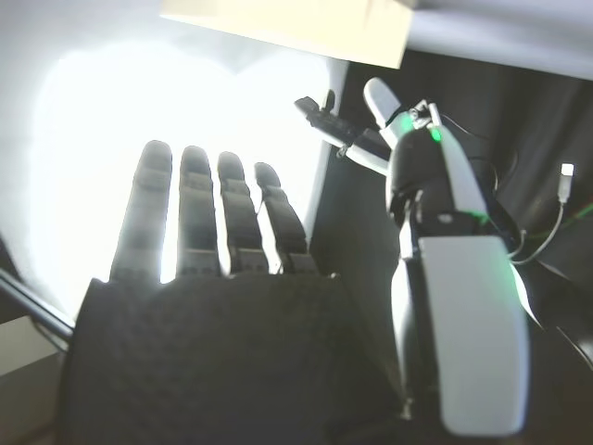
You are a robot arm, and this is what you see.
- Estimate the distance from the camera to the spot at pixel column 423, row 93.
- 82.1 cm
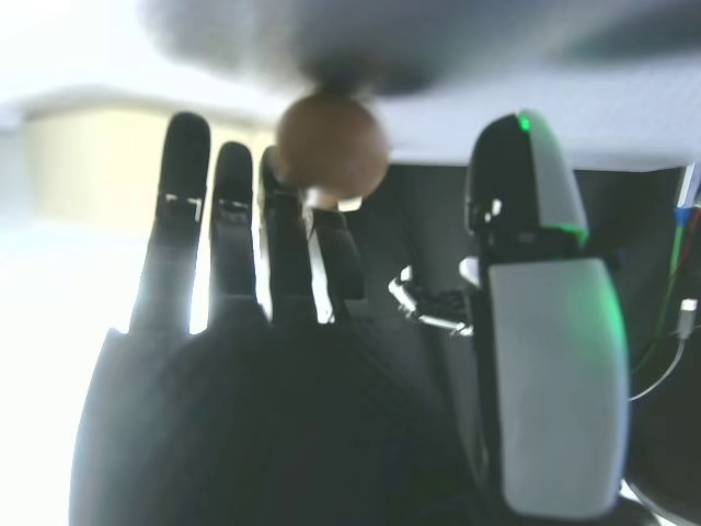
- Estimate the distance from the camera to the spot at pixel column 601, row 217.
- 73.3 cm
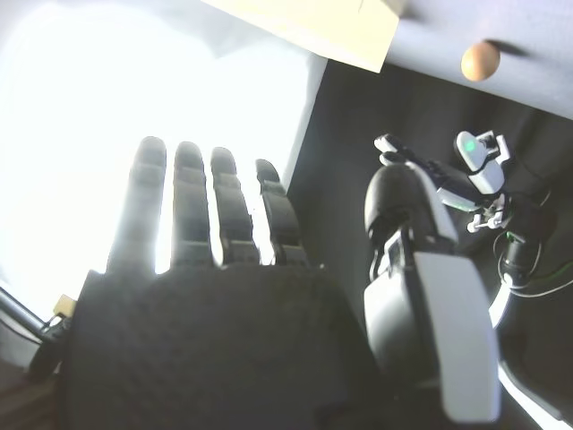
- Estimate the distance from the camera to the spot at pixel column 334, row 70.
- 87.6 cm
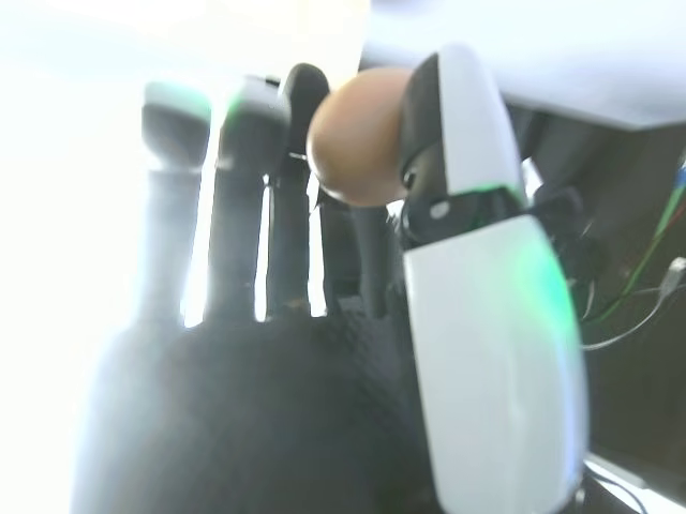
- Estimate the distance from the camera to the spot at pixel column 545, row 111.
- 68.4 cm
